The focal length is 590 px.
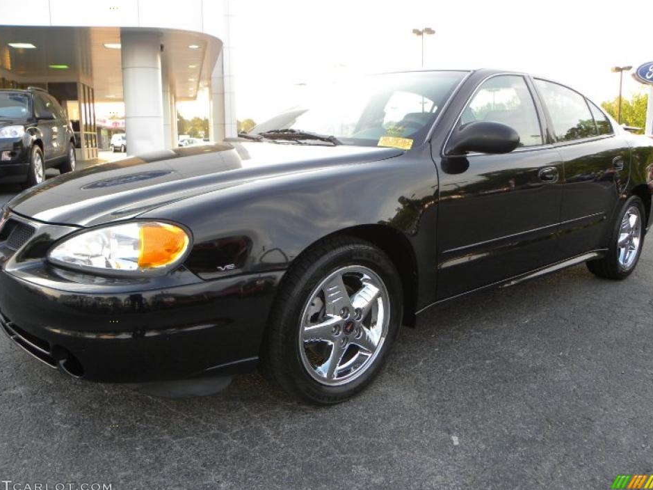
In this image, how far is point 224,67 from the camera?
27.2 metres

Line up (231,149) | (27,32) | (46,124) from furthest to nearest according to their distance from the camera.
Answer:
(27,32), (46,124), (231,149)

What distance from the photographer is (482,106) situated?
10.6 ft

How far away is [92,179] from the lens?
266 centimetres

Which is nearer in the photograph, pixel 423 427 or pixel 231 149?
pixel 423 427

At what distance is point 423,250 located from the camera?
271 cm

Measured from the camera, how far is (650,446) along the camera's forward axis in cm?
223

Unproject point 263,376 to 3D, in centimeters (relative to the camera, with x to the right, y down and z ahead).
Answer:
(-25, 53, 241)

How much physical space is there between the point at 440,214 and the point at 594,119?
2.07 meters

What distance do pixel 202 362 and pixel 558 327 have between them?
2.25m

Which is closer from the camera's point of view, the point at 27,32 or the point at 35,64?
the point at 27,32

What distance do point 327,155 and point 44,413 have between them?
1.60 m

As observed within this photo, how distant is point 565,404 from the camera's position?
8.33 ft

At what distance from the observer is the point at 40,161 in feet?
31.4

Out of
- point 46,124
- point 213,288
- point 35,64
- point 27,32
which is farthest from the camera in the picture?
point 35,64

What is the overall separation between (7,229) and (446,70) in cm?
238

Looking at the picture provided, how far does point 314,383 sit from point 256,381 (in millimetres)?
410

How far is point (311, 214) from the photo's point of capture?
7.52 feet

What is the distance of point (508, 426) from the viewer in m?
2.36

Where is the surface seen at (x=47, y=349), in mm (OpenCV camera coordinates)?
(-987, 368, 2099)

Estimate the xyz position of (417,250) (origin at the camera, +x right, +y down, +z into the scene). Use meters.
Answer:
(0.41, 0.02, 2.68)

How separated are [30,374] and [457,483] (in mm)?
1932

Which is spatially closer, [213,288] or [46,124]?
[213,288]
